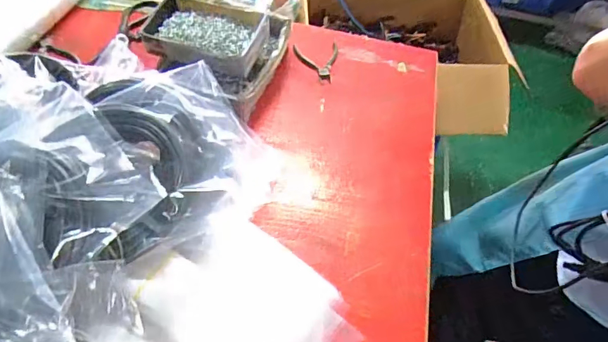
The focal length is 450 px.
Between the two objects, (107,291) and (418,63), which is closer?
(107,291)

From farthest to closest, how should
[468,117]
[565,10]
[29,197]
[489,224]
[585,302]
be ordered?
[565,10] > [468,117] > [489,224] > [585,302] > [29,197]

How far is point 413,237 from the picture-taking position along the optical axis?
28.29 inches

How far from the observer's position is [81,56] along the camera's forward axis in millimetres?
898

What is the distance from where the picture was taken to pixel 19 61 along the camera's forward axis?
79.6cm

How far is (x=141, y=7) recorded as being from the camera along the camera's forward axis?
97.3cm

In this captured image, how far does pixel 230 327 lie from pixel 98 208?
239 mm

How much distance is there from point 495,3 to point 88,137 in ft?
7.80

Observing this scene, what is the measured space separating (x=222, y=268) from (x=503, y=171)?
1.40 m

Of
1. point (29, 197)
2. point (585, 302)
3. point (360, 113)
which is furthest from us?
point (360, 113)

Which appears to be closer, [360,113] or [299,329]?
[299,329]

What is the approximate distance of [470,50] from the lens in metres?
1.31

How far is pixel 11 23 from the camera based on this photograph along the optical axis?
0.88 m

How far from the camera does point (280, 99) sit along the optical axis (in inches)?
34.55

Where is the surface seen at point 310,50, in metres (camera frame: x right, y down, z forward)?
(0.013, -0.259, 0.960)

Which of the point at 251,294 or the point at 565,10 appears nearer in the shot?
the point at 251,294

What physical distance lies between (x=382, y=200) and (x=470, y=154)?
1.19 m

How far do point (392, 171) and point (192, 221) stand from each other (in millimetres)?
358

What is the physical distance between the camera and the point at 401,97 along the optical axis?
0.90 metres

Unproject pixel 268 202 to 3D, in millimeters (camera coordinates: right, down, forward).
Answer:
(-59, 52, 733)

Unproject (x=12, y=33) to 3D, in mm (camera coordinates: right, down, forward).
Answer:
(-564, -266, 865)

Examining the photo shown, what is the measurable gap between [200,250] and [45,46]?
0.57 meters

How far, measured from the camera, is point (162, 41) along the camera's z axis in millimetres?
803
